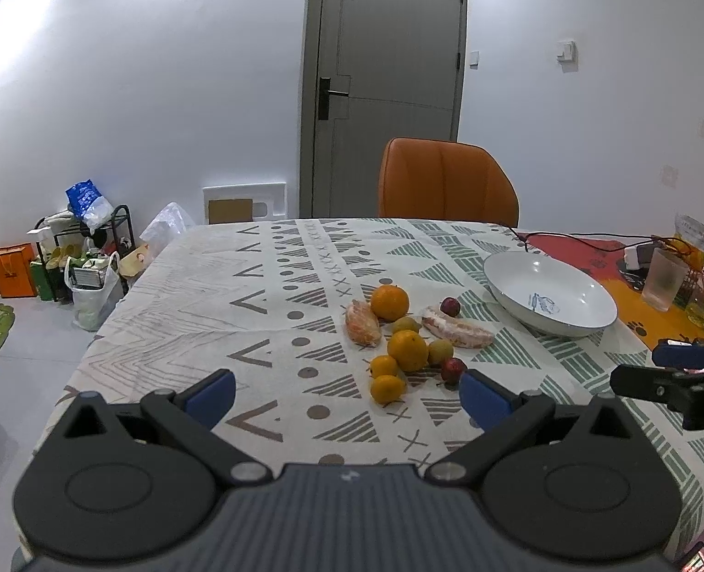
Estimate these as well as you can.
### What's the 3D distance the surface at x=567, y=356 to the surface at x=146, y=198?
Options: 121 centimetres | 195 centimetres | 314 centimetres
195 centimetres

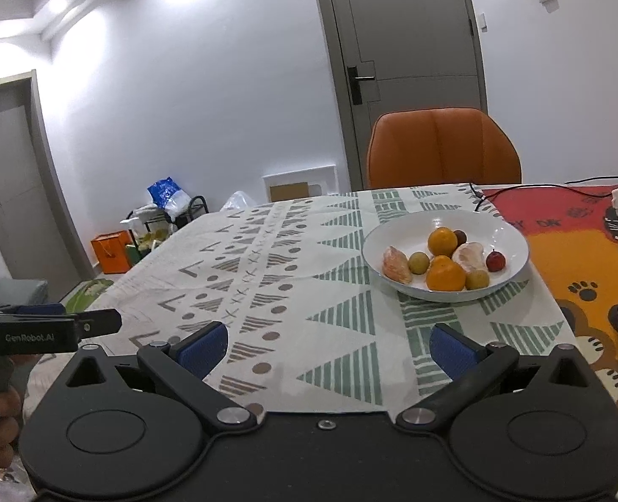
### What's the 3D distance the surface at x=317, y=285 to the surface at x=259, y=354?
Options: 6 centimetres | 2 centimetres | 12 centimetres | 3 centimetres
12 centimetres

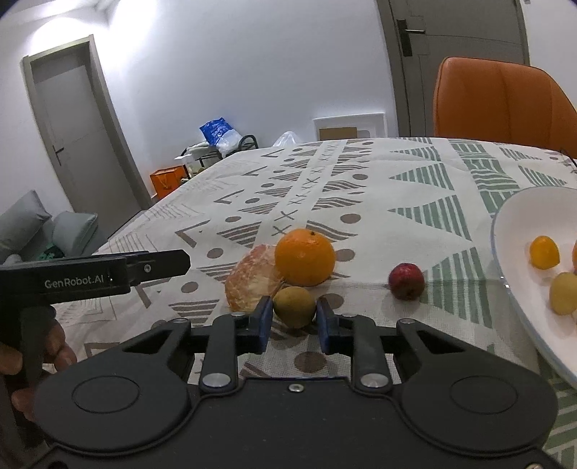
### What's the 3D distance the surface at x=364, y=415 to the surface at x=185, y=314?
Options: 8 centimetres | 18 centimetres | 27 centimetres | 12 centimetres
18 centimetres

